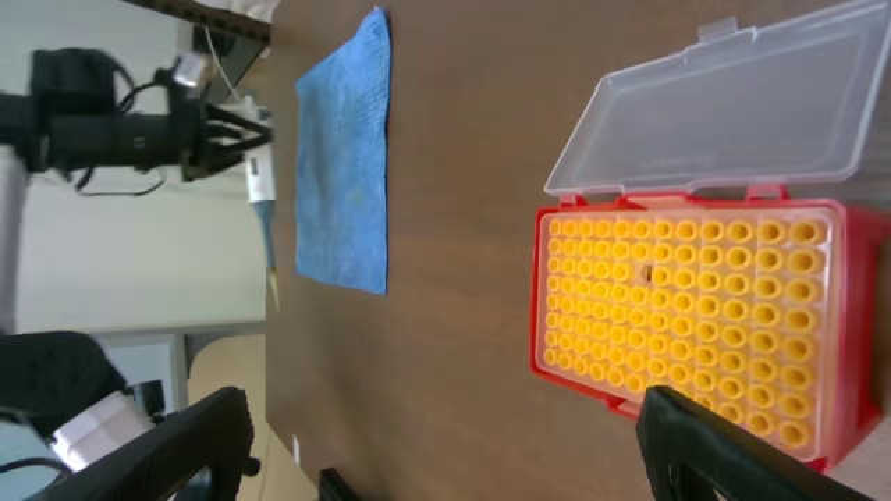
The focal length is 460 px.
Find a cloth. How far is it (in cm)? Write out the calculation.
Position in the image: (348, 153)
Endpoints: (339, 286), (344, 43)
Span in the image = √((344 - 339)² + (286 - 43)²) = 243 px
Physical span ≈ 30.6 cm
Depth = focal length · physical span / span in the image = 460 · 30.6 / 243 = 57.9 cm
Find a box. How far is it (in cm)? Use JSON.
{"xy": [696, 327], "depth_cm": 16.5}
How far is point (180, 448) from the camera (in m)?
0.074
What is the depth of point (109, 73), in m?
0.490
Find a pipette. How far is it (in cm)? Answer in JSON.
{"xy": [259, 188], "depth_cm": 55.6}
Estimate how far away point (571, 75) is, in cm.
28.5
